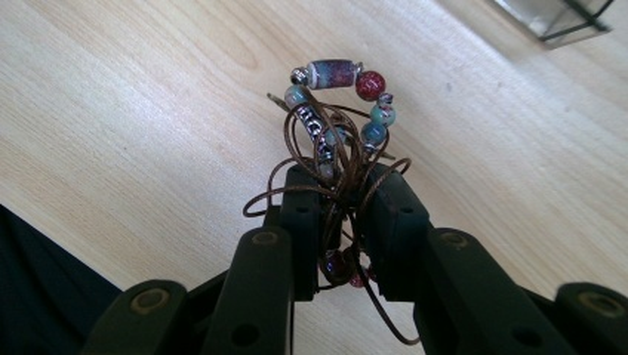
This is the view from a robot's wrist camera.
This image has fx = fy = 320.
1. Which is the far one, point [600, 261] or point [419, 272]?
point [600, 261]
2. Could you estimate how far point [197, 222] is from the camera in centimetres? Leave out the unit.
16.2
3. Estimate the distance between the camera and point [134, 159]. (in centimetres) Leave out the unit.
15.8
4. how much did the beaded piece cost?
i can't tell its price from the photo.
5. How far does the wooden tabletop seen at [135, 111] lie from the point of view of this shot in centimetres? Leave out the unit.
15.4
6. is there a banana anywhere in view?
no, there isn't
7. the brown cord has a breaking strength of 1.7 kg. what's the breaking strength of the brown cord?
the brown cord's breaking strength is 1.7 kg.
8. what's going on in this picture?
a black gripper is holding a tangled brown cord with colorful beads over a light wood-look surface.
